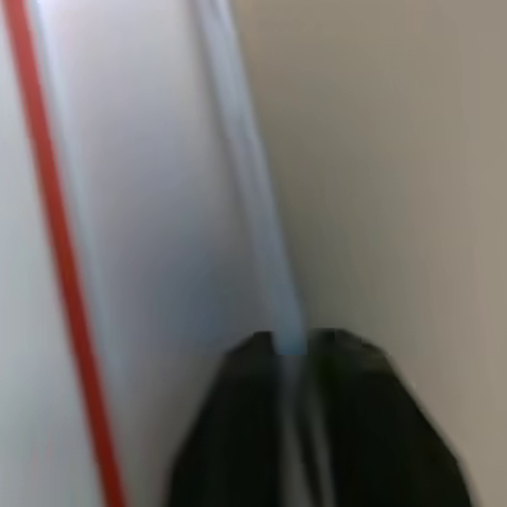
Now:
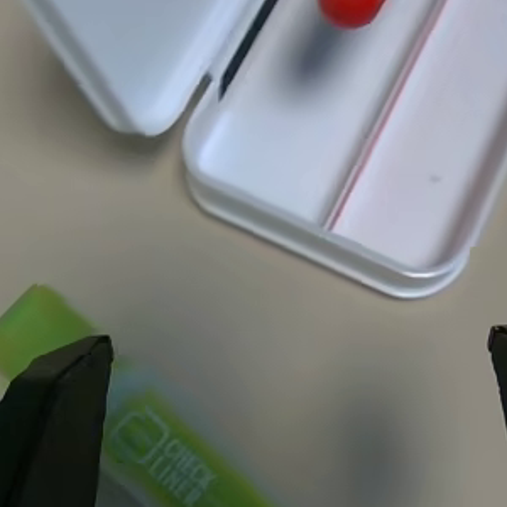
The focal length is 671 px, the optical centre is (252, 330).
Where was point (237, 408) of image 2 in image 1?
out of view
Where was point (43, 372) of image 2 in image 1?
on the gripper
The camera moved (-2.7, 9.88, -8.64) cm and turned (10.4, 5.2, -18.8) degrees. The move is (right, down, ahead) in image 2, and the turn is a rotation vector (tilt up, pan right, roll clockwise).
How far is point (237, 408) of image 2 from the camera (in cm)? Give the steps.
Same point in image 1: out of view, so can't triangulate
Estimated depth ~ 18.4 cm
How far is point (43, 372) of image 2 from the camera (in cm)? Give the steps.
Same point in image 1: it moves with the camera, so can't triangulate
Estimated depth ~ 10.4 cm
